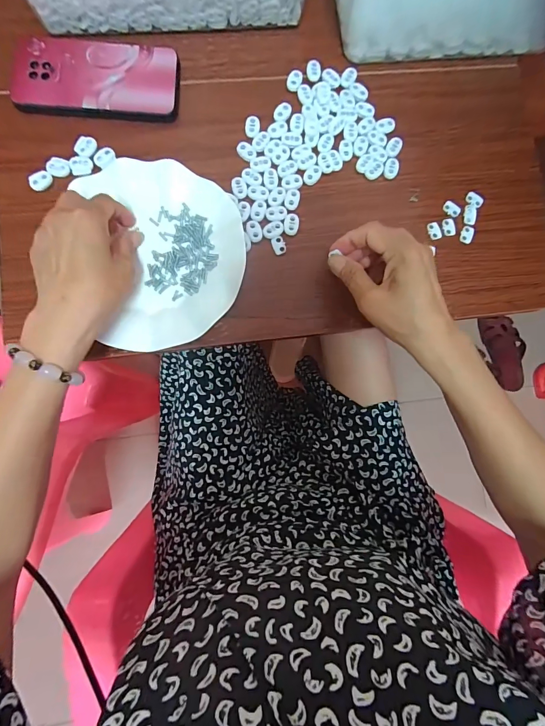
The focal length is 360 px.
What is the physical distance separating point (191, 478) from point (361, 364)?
10.19 inches

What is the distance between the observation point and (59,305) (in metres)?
0.276

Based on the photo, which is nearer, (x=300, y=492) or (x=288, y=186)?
(x=288, y=186)

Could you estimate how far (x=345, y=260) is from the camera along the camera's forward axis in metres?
0.335

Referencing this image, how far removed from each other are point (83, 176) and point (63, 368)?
0.213 meters

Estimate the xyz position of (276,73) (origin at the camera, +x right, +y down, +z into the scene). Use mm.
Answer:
(5, -323, 401)

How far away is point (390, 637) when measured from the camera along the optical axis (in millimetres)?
197

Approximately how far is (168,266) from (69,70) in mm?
230

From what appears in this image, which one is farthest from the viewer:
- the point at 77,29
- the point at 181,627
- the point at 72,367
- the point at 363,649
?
the point at 77,29

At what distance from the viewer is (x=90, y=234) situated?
0.292 meters

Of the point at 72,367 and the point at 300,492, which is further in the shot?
the point at 300,492

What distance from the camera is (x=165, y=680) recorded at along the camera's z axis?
19.1cm

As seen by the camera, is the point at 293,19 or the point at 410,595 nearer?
the point at 410,595

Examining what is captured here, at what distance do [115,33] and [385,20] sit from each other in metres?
0.290

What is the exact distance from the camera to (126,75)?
37.6 cm

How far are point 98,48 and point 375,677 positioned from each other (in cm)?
57.6

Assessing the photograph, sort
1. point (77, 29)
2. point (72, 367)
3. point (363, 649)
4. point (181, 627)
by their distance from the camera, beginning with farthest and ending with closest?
point (77, 29), point (72, 367), point (181, 627), point (363, 649)

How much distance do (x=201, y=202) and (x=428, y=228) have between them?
244mm

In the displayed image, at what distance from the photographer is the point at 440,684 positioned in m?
0.182

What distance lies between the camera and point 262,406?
0.575 metres

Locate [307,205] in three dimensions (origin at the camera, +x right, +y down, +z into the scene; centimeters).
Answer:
(3.7, -16.9, 38.5)

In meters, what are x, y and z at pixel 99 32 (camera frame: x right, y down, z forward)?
(-0.185, -0.355, 0.385)

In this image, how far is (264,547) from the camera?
0.308 m
